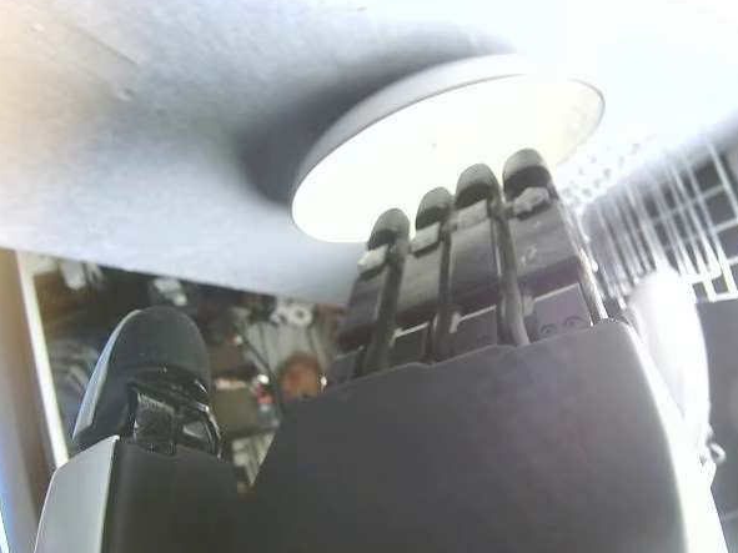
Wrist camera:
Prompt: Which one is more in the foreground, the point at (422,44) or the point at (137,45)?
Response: point at (137,45)

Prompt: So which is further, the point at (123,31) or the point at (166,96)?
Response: point at (166,96)

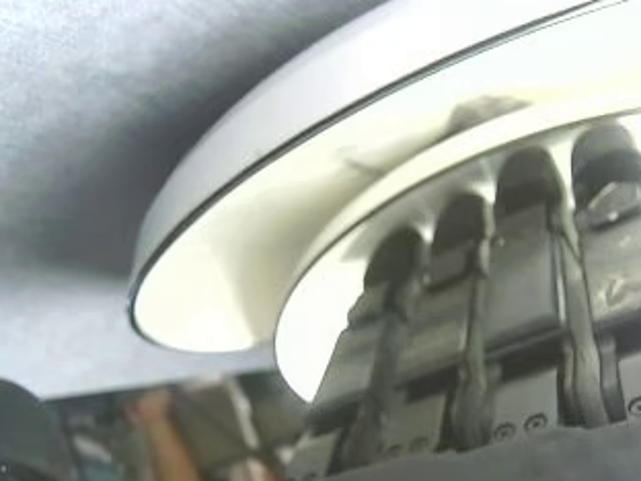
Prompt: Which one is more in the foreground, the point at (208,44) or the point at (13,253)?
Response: point at (208,44)

